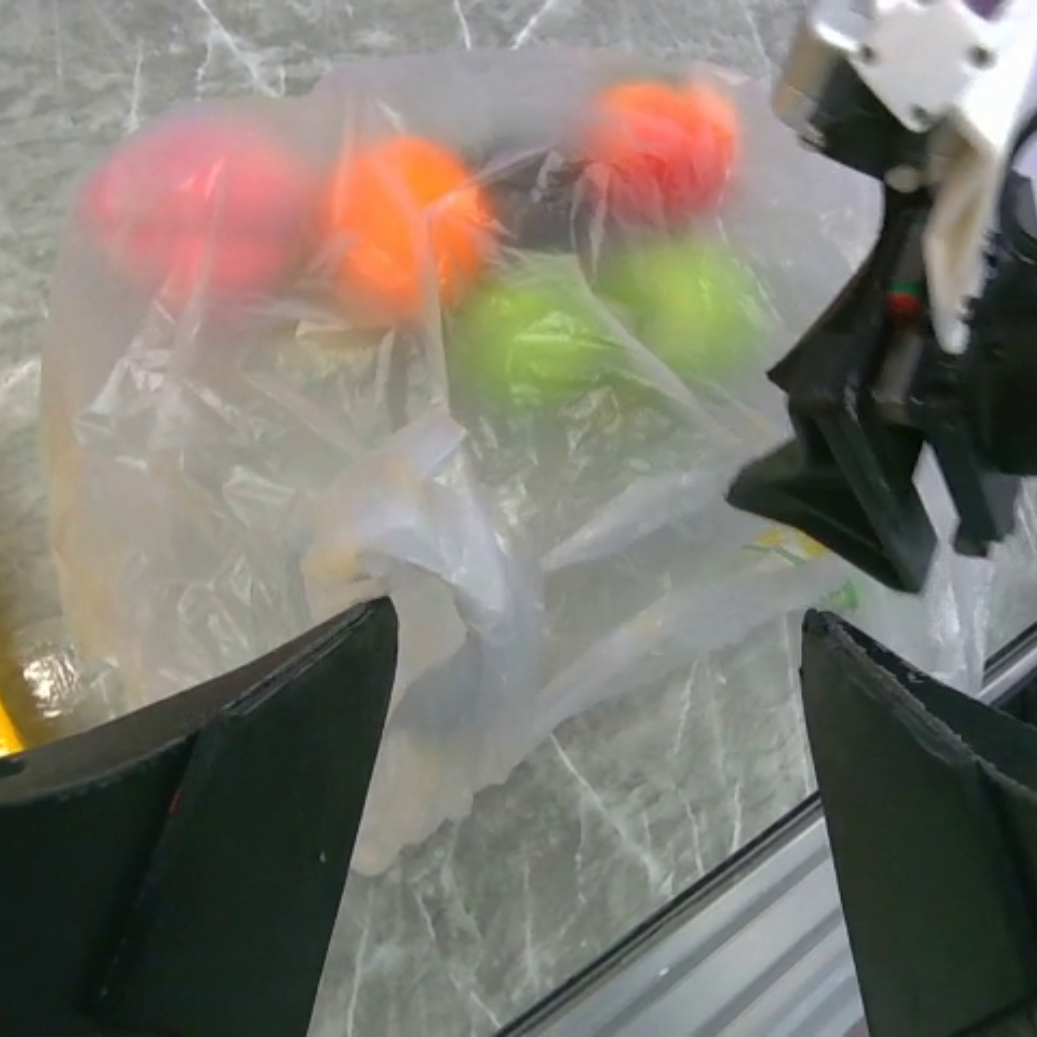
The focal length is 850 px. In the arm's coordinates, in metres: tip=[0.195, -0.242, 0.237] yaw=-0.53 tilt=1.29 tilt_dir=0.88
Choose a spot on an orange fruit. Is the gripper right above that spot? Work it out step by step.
Orange fruit: pixel (409, 225)
Going straight down, the gripper lands at: (345, 743)
Offset right in the image ~ -0.005 m (measured in the arm's xy plane; from this camera angle, the point appears right of the landing spot)
Offset up in the image ~ 0.235 m
Image right, in the arm's axes = (cos(yaw), sin(yaw)) = (cos(-0.53), sin(-0.53)) = (0.863, -0.506)
Image up, in the arm's axes = (-sin(yaw), cos(yaw)) = (0.506, 0.863)
Move = offset right * image right + offset up * image up = -0.005 * (0.863, -0.506) + 0.235 * (0.506, 0.863) = (0.115, 0.205) m
Goal = tip + move = (0.195, -0.242) + (0.115, 0.205) = (0.310, -0.037) m
Distance to move = sqrt(0.115**2 + 0.205**2) = 0.235 m
Lined up (within 0.02 m)? 0.235 >= 0.02, so no
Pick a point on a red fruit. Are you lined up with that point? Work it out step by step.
Red fruit: pixel (204, 204)
Going straight down, the gripper lands at: (345, 743)
Offset right in the image ~ -0.091 m
Offset up in the image ~ 0.220 m
Image right, in the arm's axes = (cos(yaw), sin(yaw)) = (cos(-0.53), sin(-0.53)) = (0.863, -0.506)
Image up, in the arm's axes = (-sin(yaw), cos(yaw)) = (0.506, 0.863)
Move = offset right * image right + offset up * image up = -0.091 * (0.863, -0.506) + 0.220 * (0.506, 0.863) = (0.033, 0.236) m
Goal = tip + move = (0.195, -0.242) + (0.033, 0.236) = (0.228, -0.006) m
Distance to move = sqrt(0.033**2 + 0.236**2) = 0.238 m
Lined up (within 0.02 m)? 0.238 >= 0.02, so no
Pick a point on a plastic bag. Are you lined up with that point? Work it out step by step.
Plastic bag: pixel (491, 431)
Going straight down, the gripper lands at: (345, 743)
Offset right in the image ~ 0.046 m
Offset up in the image ~ 0.144 m
Image right, in the arm's axes = (cos(yaw), sin(yaw)) = (cos(-0.53), sin(-0.53)) = (0.863, -0.506)
Image up, in the arm's axes = (-sin(yaw), cos(yaw)) = (0.506, 0.863)
Move = offset right * image right + offset up * image up = 0.046 * (0.863, -0.506) + 0.144 * (0.506, 0.863) = (0.113, 0.101) m
Goal = tip + move = (0.195, -0.242) + (0.113, 0.101) = (0.308, -0.141) m
Distance to move = sqrt(0.113**2 + 0.101**2) = 0.152 m
Lined up (within 0.02 m)? 0.152 >= 0.02, so no
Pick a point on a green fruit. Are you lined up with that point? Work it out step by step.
Green fruit: pixel (688, 301)
Going straight down, the gripper lands at: (345, 743)
Offset right in the image ~ 0.143 m
Offset up in the image ~ 0.238 m
Image right, in the arm's axes = (cos(yaw), sin(yaw)) = (cos(-0.53), sin(-0.53)) = (0.863, -0.506)
Image up, in the arm's axes = (-sin(yaw), cos(yaw)) = (0.506, 0.863)
Move = offset right * image right + offset up * image up = 0.143 * (0.863, -0.506) + 0.238 * (0.506, 0.863) = (0.244, 0.133) m
Goal = tip + move = (0.195, -0.242) + (0.244, 0.133) = (0.439, -0.109) m
Distance to move = sqrt(0.244**2 + 0.133**2) = 0.278 m
Lined up (within 0.02 m)? 0.278 >= 0.02, so no
